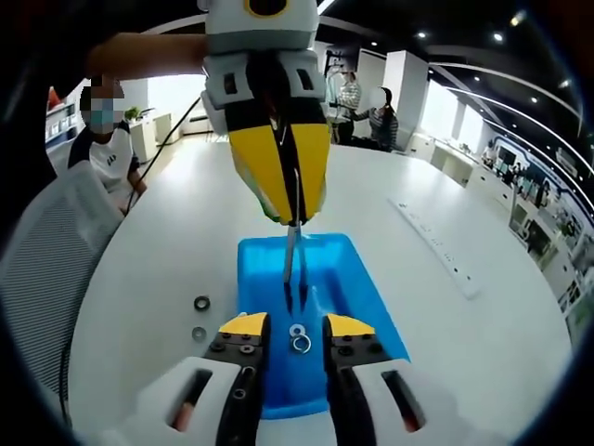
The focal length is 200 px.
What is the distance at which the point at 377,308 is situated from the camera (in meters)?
0.15

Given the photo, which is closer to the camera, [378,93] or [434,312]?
[434,312]

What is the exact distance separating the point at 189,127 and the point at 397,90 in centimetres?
462.2

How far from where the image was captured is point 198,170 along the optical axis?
17.85 inches

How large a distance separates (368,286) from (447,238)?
0.30 metres

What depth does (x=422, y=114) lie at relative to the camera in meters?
3.31

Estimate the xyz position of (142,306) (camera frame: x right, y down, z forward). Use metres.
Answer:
(-0.181, 0.092, 0.161)

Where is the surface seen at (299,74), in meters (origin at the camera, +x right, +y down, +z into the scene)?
(0.001, -0.098, 0.099)

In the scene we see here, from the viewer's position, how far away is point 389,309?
0.20 meters

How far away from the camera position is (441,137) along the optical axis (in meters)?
3.70

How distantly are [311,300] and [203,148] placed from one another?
655 mm

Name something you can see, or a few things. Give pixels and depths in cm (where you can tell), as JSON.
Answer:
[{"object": "tweezers", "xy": [289, 260]}, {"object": "container floor", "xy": [339, 269], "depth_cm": 22.6}]

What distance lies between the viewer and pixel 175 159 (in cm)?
52.0

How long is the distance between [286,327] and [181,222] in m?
0.24

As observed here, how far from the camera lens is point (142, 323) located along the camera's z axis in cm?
14.5

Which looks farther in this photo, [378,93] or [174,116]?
[174,116]

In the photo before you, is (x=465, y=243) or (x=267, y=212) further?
(x=465, y=243)

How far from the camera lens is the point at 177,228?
273 mm
